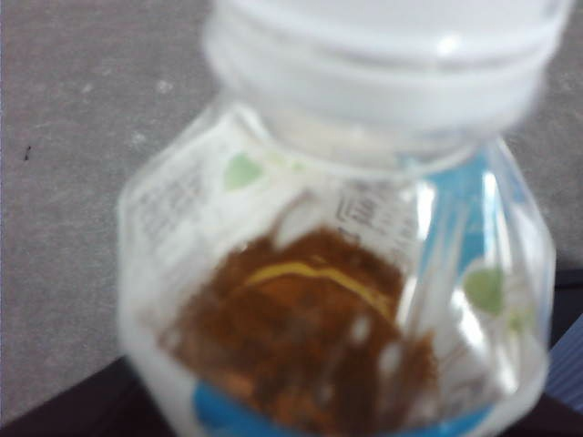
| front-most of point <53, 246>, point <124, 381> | Point <124, 381> |
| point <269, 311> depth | 20 centimeters |
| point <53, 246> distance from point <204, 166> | 11 centimeters |
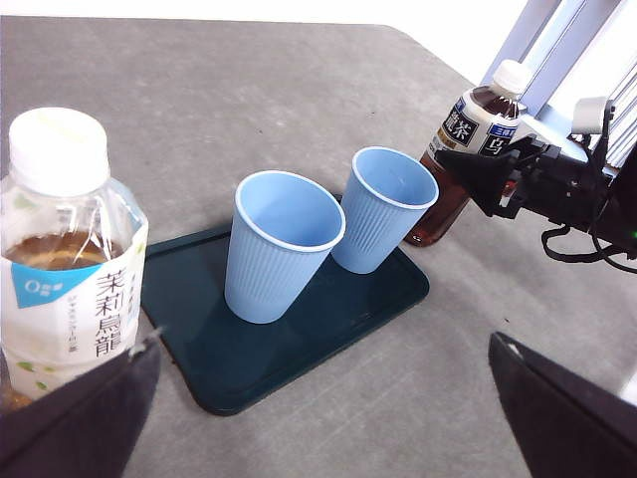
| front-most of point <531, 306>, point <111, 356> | Point <111, 356> |
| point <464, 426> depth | 38 centimeters |
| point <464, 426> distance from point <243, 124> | 43 centimeters |
